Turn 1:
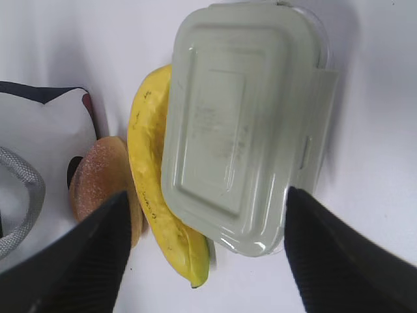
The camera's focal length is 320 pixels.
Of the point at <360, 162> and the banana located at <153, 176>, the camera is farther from the banana located at <153, 176>.
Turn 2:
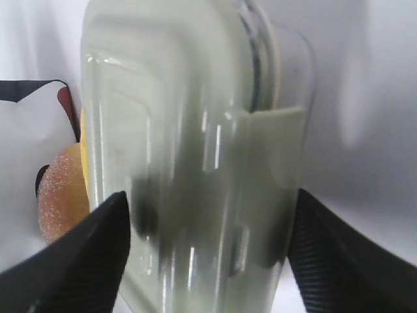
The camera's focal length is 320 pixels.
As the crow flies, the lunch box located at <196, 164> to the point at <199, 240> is 2.3cm.
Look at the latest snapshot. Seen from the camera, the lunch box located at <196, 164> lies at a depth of 8.6cm.
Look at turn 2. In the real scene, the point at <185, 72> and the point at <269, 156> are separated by 3.0cm, point to point.
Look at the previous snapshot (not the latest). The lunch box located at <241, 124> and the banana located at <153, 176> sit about 12.4cm from each other.
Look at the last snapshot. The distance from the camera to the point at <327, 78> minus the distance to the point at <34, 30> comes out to -27.9cm.
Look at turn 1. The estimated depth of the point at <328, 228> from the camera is 8.8cm.
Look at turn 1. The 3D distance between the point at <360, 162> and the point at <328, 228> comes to 12.2cm.
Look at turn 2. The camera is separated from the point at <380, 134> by 10.7cm.
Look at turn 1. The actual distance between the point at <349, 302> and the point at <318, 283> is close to 1.9cm.
